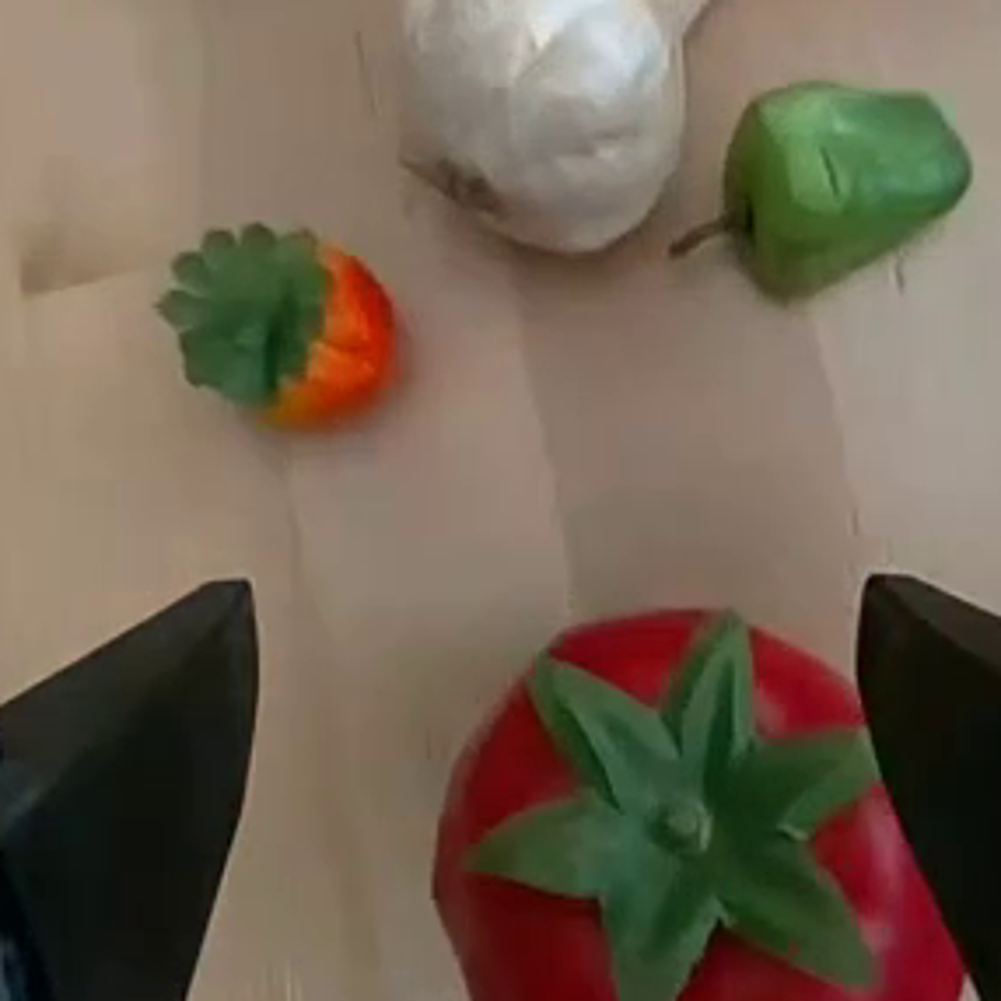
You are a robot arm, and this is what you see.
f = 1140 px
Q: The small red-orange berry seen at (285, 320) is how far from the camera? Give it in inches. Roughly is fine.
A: 7 inches.
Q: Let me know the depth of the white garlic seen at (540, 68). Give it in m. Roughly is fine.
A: 0.15 meters.
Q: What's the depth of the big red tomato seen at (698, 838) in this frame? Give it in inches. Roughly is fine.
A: 5 inches.
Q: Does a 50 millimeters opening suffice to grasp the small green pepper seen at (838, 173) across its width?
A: Yes.
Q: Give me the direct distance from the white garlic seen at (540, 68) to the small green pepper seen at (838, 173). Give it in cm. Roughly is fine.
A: 5 centimeters.
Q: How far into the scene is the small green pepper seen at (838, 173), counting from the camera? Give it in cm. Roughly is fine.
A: 16 centimeters.
